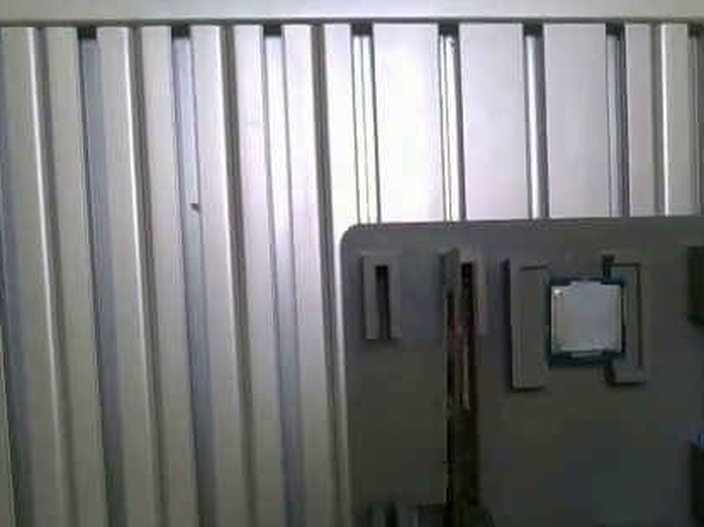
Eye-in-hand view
> is the square silver processor at [589, 307] thinner than 0.6 inches across
no
